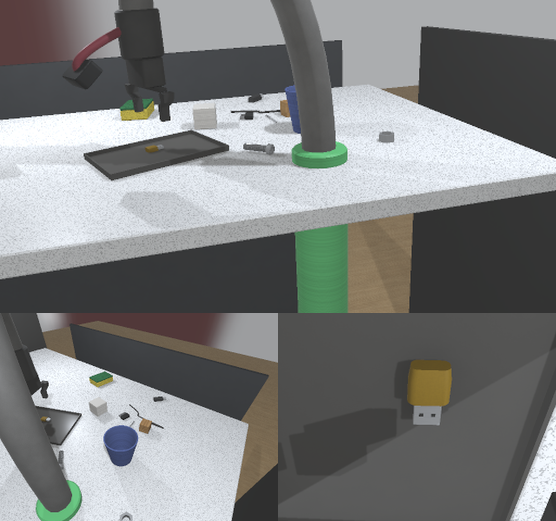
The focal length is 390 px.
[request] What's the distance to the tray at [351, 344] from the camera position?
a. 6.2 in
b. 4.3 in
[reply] a
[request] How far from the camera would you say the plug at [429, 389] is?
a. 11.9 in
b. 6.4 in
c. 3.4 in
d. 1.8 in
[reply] b
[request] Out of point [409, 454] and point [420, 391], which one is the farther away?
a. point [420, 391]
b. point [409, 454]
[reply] b
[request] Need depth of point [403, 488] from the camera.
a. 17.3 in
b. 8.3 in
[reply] b
